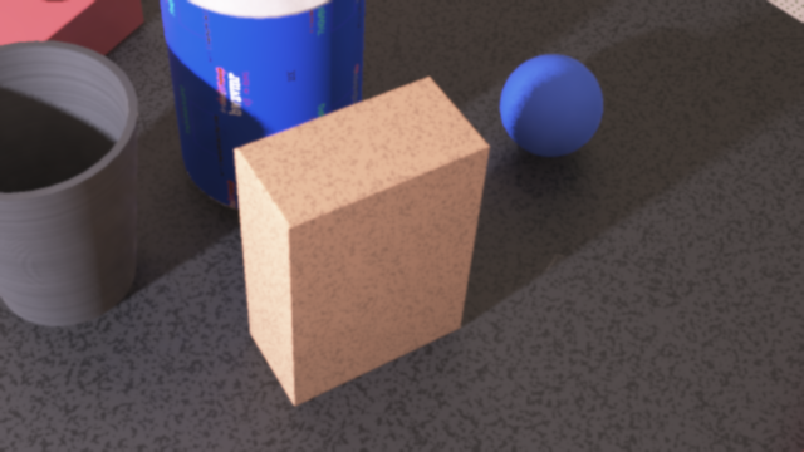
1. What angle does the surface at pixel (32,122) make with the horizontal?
82 deg
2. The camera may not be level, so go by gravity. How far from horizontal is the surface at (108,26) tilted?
90 deg
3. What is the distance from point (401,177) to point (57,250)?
12.2 cm
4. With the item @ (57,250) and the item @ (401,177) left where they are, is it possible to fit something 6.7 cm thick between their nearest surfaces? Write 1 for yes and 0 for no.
0
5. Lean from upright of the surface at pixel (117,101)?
8 deg
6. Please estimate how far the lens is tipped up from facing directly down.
40 deg
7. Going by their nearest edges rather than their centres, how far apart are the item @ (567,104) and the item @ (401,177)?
6.9 cm
